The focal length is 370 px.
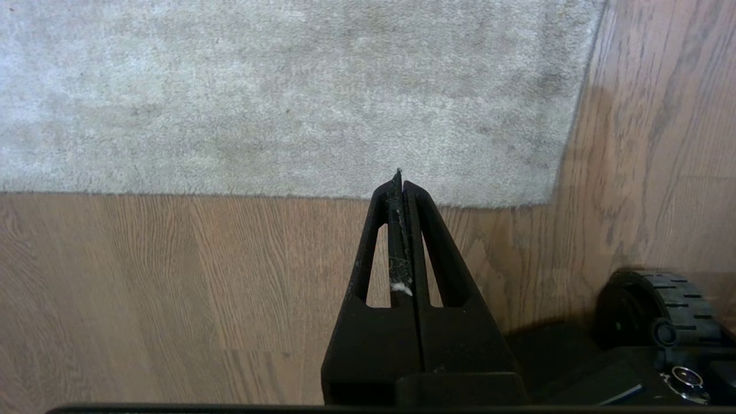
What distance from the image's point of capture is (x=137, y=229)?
1.737 feet

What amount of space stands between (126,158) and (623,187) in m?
0.638

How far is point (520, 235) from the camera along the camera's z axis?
50.7cm

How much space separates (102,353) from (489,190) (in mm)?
690

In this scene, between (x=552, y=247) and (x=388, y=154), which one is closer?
(x=388, y=154)

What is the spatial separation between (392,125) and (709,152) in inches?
15.20

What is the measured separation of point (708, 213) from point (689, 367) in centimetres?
22.0

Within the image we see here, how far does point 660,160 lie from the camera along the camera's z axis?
17.87 inches

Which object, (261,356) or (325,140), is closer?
(325,140)

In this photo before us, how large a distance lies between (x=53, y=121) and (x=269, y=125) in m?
0.278

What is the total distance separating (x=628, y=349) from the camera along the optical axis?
368 millimetres

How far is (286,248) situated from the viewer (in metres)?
0.527

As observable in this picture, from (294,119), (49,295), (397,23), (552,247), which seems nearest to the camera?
(397,23)

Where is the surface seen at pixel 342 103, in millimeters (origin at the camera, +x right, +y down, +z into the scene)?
(-30, -125, 435)

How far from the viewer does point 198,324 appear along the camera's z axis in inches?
23.52

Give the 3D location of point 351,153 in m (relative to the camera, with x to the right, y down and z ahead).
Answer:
(-0.022, -0.070, 0.458)

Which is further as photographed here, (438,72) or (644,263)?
(644,263)

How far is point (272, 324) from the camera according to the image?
0.586 metres

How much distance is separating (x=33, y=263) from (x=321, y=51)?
0.551 metres

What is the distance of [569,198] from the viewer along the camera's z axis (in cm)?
48.1

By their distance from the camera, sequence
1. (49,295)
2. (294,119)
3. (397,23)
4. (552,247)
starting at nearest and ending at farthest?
(397,23) → (294,119) → (552,247) → (49,295)

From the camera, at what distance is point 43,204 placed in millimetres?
522

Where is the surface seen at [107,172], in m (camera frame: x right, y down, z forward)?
(-0.345, -0.051, 0.488)
